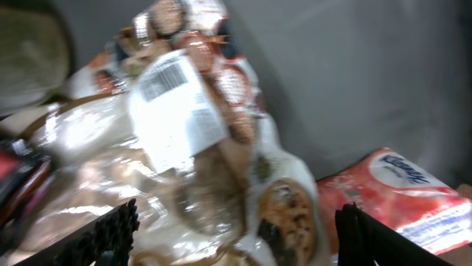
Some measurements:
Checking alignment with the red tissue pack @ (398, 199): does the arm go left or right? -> right
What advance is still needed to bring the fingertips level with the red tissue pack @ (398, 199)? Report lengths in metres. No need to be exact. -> 0.02 m
